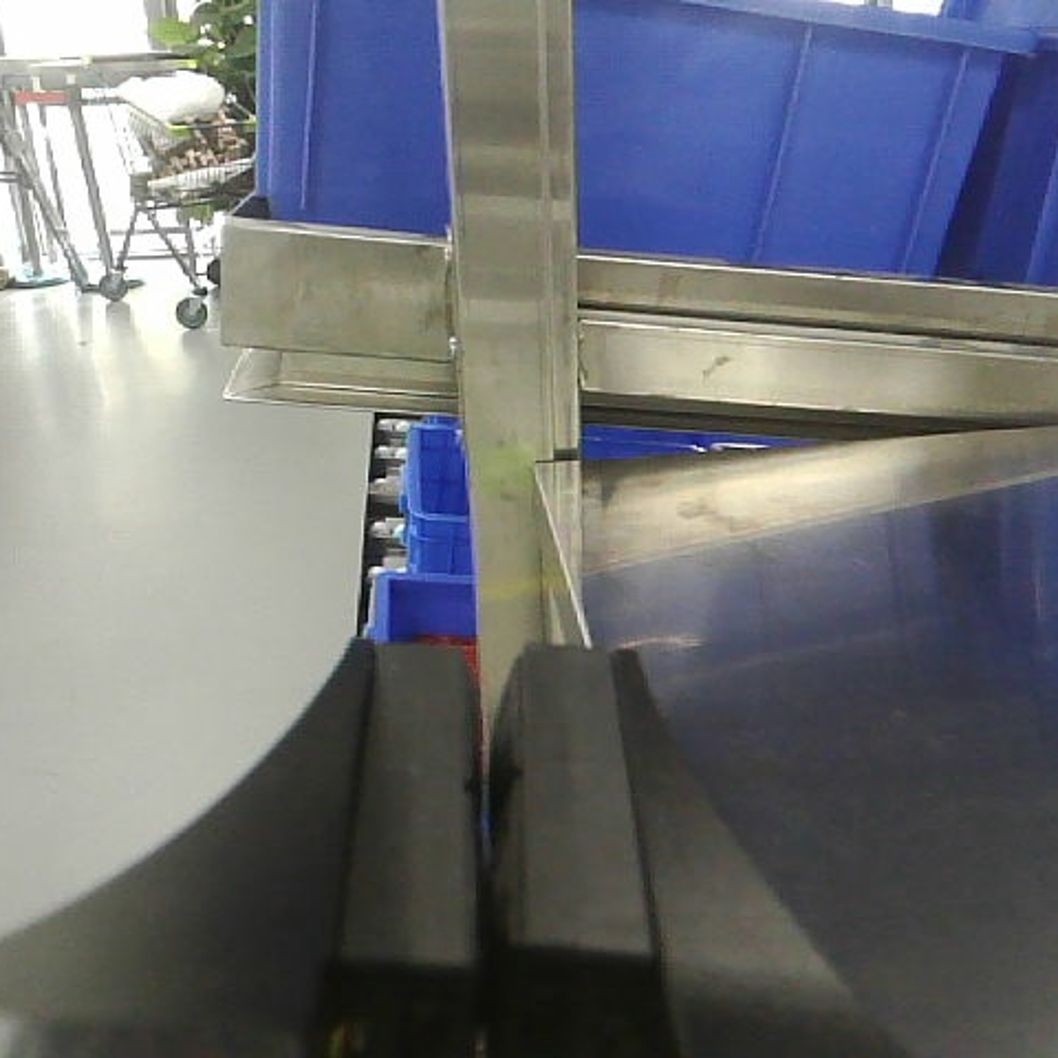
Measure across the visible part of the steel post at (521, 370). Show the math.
Real size ~ 6.1 cm
Endpoints: (458, 372), (577, 369)
Size in the image = sqrt((577 - 458)**2 + (372 - 369)**2) = 119 px
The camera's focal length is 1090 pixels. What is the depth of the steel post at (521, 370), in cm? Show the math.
Distance from the camera = focal length * real size / size in the image = 1090 * 6.1 / 119 = 55.9 cm
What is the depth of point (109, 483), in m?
2.550
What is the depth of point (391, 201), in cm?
64.0
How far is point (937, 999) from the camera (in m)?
0.244
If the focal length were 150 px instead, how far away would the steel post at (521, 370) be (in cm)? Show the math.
Distance from the camera = focal length * real size / size in the image = 150 * 6.1 / 119 = 7.7 cm
